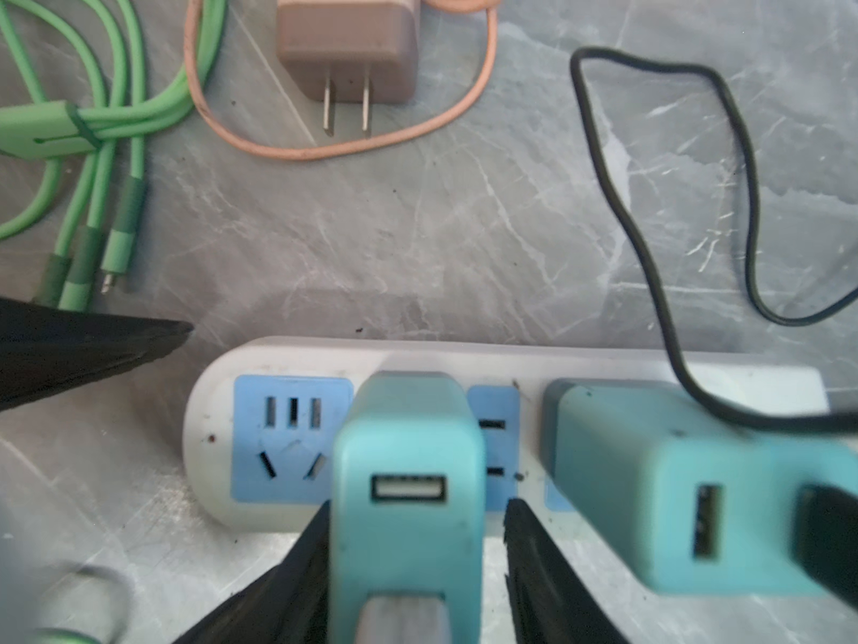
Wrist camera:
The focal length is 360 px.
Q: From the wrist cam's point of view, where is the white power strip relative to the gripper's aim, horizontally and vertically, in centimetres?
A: Just 10.5 centimeters to the right and 2.1 centimeters up.
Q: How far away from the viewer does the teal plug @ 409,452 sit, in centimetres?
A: Roughly 5.9 centimeters from the viewpoint.
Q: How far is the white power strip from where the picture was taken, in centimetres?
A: 10.7 centimeters.
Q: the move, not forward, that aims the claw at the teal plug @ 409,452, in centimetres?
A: Slide 0.3 centimeters to the left and 4.2 centimeters up.
